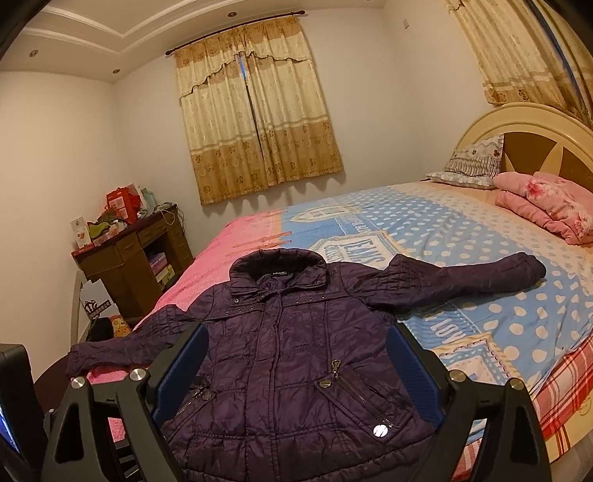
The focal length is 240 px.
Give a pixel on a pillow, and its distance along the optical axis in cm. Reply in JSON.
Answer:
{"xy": [472, 165], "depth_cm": 119.9}

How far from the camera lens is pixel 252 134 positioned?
211.6cm

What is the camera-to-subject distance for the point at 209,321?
1.574 ft

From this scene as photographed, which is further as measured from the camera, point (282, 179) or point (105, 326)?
point (282, 179)

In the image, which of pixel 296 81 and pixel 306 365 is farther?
pixel 296 81

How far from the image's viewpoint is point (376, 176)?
2.270m

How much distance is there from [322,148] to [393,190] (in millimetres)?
1012

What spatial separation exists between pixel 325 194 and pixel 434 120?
4.341ft

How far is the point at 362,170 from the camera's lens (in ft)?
7.410

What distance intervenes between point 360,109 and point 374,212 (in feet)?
5.192

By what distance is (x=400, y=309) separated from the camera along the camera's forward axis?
0.385 metres

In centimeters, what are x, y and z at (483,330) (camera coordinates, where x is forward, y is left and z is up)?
(28.3, -30.4, -13.8)

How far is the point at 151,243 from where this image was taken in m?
2.000

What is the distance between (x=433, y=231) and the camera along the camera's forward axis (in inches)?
27.21

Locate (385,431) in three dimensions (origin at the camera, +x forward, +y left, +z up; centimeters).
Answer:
(18.7, -9.8, -20.3)

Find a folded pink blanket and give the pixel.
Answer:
[551,208]

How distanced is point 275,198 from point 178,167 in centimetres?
109.1

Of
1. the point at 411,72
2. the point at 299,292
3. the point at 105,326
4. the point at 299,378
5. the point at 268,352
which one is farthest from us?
the point at 411,72

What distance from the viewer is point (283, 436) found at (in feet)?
0.705
